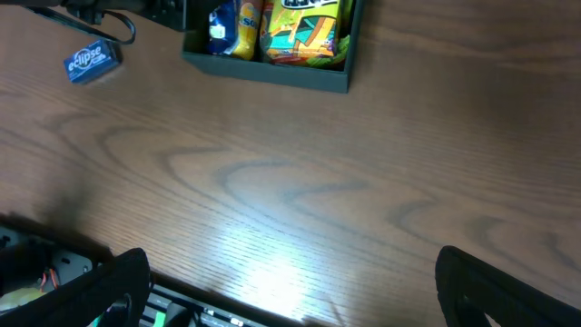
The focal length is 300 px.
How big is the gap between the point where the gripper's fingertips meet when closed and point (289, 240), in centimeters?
30.6

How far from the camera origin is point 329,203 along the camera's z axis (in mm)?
385

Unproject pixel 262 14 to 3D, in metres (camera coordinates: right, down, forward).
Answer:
(-0.031, -0.185, 0.368)

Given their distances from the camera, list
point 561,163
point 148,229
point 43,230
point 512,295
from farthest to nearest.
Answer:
point 43,230 > point 148,229 > point 561,163 > point 512,295

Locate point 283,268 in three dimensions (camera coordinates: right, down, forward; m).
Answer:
(-0.006, 0.142, 0.393)

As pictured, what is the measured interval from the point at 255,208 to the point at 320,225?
9.1 cm

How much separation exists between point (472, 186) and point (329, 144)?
18.0 cm

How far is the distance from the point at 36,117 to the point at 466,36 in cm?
64.6

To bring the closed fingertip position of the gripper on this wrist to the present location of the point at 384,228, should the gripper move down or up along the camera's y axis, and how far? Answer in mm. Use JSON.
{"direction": "down", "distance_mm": 49}

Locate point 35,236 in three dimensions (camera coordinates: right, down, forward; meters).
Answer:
(-0.386, 0.114, 0.446)

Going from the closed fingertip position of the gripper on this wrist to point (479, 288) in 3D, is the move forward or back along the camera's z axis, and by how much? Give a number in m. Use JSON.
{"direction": "back", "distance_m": 0.021}

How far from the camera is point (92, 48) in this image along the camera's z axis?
0.432 meters

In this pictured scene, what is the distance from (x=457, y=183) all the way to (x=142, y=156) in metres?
0.433

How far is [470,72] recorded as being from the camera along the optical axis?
36.0 centimetres

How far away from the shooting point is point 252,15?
0.357 m

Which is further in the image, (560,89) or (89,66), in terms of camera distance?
(89,66)

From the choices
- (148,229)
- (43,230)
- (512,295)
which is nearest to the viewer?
(512,295)

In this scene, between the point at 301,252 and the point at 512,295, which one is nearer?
the point at 512,295

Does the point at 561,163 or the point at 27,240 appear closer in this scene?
the point at 561,163

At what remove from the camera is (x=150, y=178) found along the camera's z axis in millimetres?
434

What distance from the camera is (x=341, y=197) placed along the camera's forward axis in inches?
15.06

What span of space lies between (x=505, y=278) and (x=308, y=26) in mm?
301

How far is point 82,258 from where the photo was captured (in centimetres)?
41.8

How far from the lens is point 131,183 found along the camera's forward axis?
0.440m

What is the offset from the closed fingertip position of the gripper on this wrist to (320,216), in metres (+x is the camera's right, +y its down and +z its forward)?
(0.044, 0.036, 0.292)

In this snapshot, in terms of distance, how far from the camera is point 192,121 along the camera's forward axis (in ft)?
1.396

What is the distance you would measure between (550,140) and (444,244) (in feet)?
0.567
